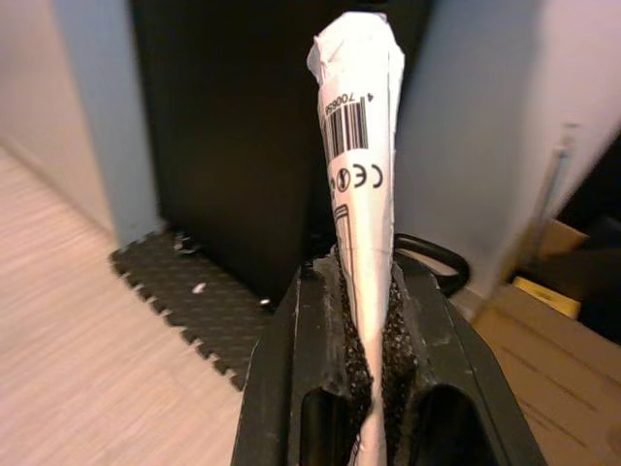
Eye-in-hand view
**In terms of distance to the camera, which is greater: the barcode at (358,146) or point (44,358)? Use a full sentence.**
From the camera's viewpoint, the farther of the barcode at (358,146) and point (44,358) is point (44,358).

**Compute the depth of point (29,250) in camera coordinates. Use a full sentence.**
Point (29,250) lies at roughly 102.4 cm from the camera.

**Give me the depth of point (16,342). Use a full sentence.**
The z-distance from the camera to point (16,342) is 86.4 cm.

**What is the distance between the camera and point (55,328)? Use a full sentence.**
Point (55,328) lies at roughly 88.5 cm from the camera.

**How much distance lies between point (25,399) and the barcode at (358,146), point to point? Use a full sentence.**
The distance of point (25,399) from the barcode at (358,146) is about 96.8 cm.

